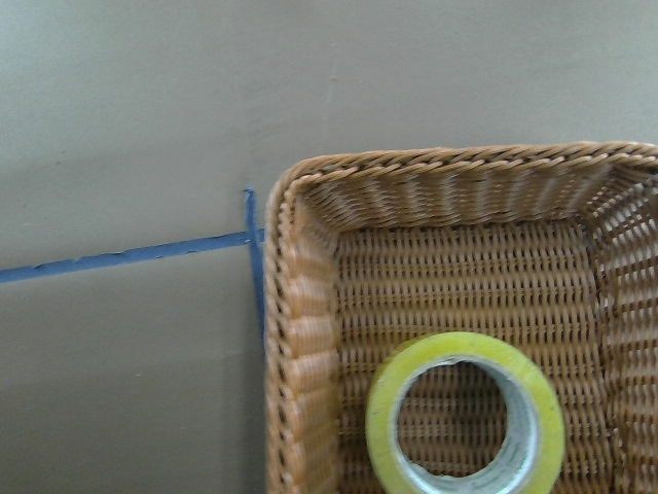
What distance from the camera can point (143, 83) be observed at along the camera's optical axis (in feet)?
1.23

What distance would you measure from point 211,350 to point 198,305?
0.110 feet

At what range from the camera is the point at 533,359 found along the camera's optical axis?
318 mm

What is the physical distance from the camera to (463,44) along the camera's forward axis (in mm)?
363

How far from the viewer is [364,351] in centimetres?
32.4

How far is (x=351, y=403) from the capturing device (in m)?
0.32

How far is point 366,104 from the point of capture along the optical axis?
361 mm

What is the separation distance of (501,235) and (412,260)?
63 mm

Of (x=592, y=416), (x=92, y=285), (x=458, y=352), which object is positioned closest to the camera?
(x=458, y=352)

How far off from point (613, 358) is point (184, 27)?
0.39m

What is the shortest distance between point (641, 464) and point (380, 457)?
154 mm

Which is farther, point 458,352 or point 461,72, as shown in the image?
point 461,72

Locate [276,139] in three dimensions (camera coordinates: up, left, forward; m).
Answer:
(0.083, 0.040, 0.361)

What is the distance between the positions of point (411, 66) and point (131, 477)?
1.175 ft

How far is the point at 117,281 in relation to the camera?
35.2 centimetres

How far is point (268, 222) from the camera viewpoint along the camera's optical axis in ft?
0.94

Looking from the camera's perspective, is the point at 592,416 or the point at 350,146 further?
the point at 350,146

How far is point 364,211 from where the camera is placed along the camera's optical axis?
0.32 metres

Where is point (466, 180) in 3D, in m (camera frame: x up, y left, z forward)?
(0.042, -0.083, 0.290)

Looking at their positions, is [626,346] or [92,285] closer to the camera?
[626,346]

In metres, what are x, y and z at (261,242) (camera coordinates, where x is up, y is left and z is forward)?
(0.005, 0.049, 0.348)

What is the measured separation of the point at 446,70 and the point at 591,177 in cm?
13.6

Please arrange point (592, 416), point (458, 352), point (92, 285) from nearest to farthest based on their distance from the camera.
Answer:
point (458, 352) → point (592, 416) → point (92, 285)
